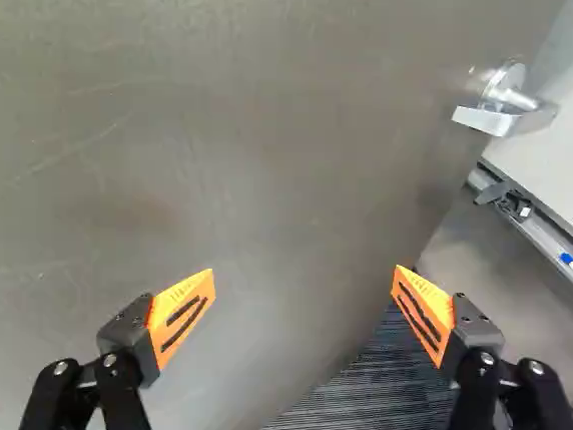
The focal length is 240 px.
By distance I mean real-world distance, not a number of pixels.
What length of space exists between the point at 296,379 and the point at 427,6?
777 millimetres

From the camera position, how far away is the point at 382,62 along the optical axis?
0.618 feet

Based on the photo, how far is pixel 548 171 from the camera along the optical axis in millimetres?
589

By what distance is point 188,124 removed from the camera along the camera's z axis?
153 mm

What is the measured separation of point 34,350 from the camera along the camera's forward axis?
0.635ft

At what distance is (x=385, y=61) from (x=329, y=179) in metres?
0.109

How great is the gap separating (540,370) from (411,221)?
339 millimetres

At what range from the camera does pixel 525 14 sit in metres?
0.230

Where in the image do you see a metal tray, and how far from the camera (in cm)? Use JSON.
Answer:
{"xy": [547, 237], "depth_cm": 57.2}

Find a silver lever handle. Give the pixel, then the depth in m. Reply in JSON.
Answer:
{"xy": [484, 120], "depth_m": 0.240}

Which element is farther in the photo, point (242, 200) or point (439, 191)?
point (439, 191)

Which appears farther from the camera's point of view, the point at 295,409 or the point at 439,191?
the point at 295,409

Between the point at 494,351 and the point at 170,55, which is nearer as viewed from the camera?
the point at 494,351

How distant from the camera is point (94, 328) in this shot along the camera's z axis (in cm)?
21.1

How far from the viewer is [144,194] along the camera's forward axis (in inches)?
6.52

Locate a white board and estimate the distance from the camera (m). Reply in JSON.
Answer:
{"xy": [568, 118], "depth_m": 0.538}

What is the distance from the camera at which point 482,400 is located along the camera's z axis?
0.082 meters

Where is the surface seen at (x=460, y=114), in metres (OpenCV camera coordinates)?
(0.193, -0.112, 0.253)

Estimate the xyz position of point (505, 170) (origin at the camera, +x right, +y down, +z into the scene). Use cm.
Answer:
(70.3, -14.2, 71.7)

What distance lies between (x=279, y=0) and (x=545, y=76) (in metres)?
0.882
